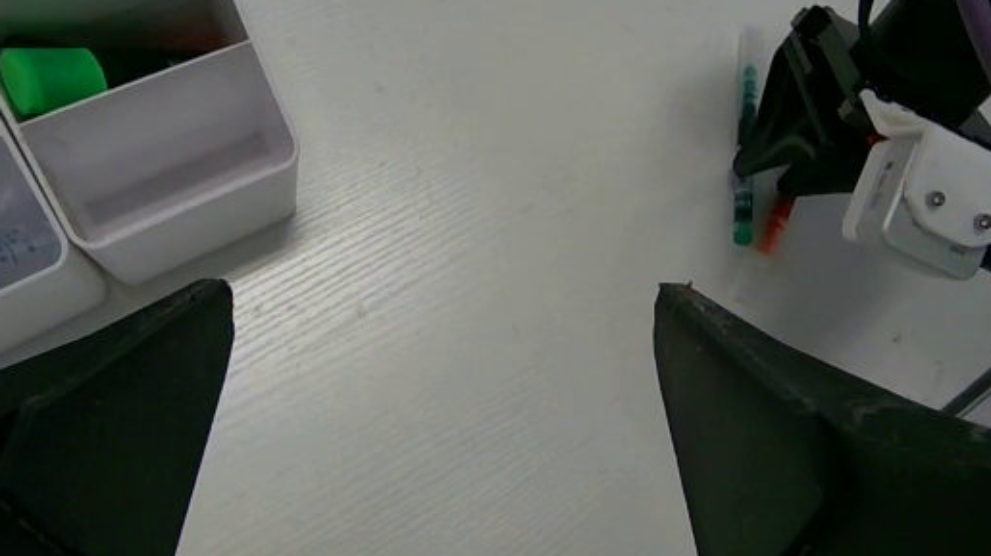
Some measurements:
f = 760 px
<question>how much do we shift the wrist sideways to center the fingers on the green highlighter at pixel x=52, y=75
Use centimetres. No need to be exact.</question>
<answer>Left: 15 centimeters.</answer>
<question>What's the remaining forward stroke to the green highlighter at pixel x=52, y=75? Use centimetres. No need to be exact.</question>
<answer>14 centimeters.</answer>
